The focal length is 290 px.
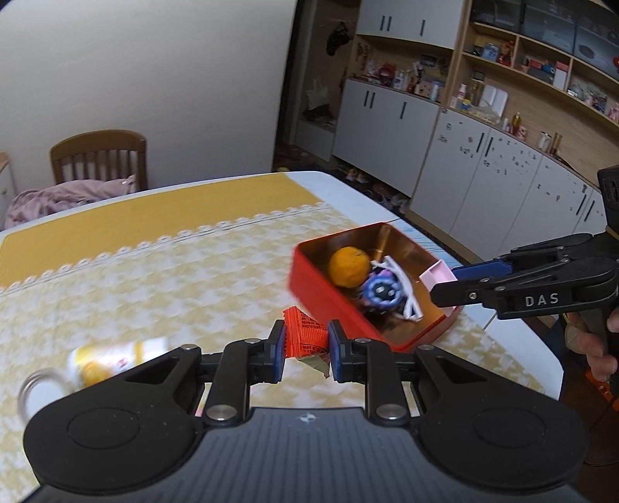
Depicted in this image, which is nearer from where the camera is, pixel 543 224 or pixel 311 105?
pixel 543 224

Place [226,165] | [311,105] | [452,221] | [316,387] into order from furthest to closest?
[311,105], [452,221], [226,165], [316,387]

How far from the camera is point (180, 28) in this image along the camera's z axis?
79.4 centimetres

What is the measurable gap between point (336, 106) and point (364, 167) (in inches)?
35.42

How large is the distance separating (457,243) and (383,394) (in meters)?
2.214

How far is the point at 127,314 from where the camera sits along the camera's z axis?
302 millimetres

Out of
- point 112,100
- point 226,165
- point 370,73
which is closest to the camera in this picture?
point 112,100

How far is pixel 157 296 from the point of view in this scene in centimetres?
33.3

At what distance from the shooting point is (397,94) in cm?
198.6

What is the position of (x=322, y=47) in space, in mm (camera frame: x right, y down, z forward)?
(169, -2313, 2572)

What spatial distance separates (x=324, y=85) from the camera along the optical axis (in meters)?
2.826

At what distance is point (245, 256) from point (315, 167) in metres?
2.570

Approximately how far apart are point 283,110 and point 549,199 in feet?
9.093

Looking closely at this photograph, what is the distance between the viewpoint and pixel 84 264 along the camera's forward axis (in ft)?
1.127

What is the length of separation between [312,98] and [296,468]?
11.048 ft

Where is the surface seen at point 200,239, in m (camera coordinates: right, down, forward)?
(-0.170, -0.029, 0.440)

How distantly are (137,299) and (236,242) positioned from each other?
0.182m

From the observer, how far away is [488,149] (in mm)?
1576

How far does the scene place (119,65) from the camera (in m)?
0.743

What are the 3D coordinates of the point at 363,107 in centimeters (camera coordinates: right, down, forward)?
(49.0, -132.6, 228.5)

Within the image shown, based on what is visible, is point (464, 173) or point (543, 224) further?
point (464, 173)

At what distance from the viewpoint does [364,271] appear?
1.203 feet

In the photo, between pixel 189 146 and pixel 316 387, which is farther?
pixel 189 146
